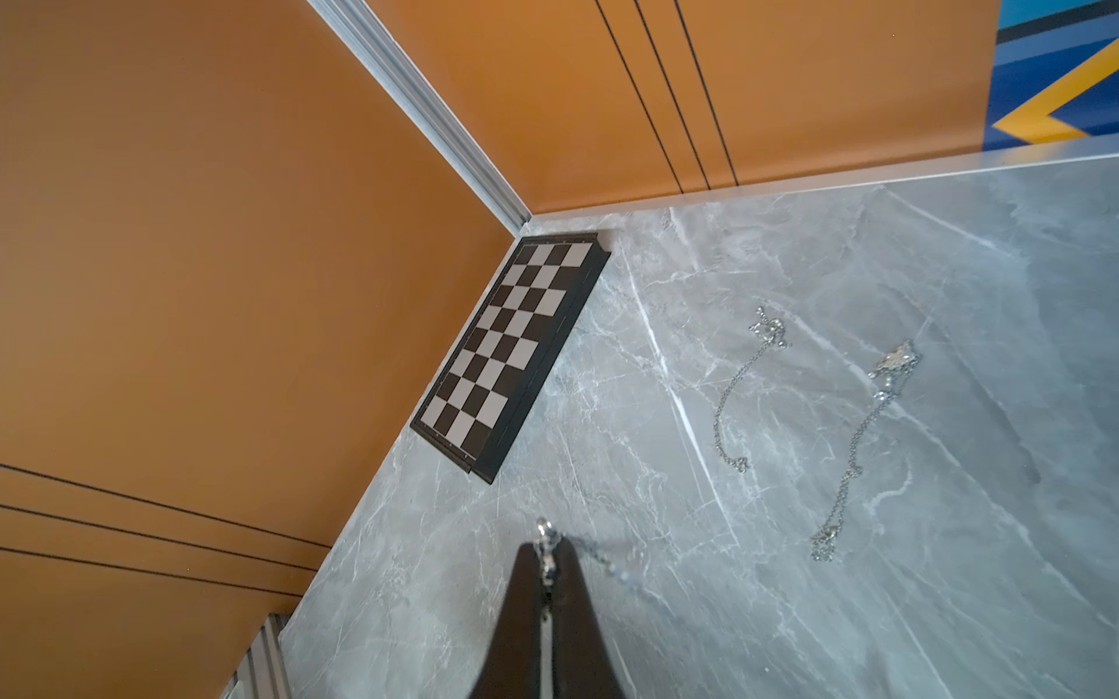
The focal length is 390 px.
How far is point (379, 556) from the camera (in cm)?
49.8
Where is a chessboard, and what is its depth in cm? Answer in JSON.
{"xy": [472, 413], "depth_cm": 47.0}
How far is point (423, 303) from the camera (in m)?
0.680
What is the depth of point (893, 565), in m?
0.227
